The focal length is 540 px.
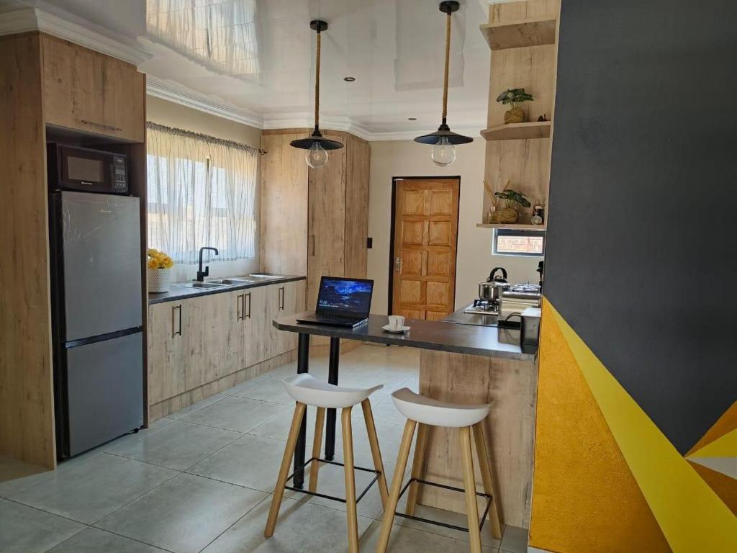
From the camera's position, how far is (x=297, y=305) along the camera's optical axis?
220 inches

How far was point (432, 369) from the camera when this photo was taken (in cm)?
269

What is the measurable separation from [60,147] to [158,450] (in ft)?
6.23

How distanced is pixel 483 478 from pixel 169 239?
3.35 metres

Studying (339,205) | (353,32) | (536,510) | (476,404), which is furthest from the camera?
(339,205)

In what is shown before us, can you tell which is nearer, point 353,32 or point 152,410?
point 353,32

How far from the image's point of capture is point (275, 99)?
16.1 ft

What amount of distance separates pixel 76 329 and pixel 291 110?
3.16 m

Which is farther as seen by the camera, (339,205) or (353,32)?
(339,205)

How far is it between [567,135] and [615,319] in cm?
72

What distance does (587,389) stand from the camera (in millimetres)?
2076

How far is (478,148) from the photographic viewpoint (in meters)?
6.00

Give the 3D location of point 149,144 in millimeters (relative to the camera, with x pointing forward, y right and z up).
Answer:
(4363, -1787, 1077)

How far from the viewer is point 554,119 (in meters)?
2.06

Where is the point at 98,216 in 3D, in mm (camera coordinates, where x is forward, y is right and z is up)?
(3217, -1620, 361)

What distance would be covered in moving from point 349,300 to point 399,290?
377 centimetres

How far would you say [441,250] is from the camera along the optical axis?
6.35 meters

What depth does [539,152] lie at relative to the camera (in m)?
2.97

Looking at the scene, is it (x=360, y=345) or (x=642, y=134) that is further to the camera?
(x=360, y=345)

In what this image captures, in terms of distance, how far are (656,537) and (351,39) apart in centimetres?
302

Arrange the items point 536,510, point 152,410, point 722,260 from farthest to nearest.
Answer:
point 152,410 > point 536,510 > point 722,260

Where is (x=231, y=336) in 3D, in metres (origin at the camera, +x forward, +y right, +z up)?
(4.60, -1.18, -0.52)

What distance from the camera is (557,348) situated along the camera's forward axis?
211 centimetres
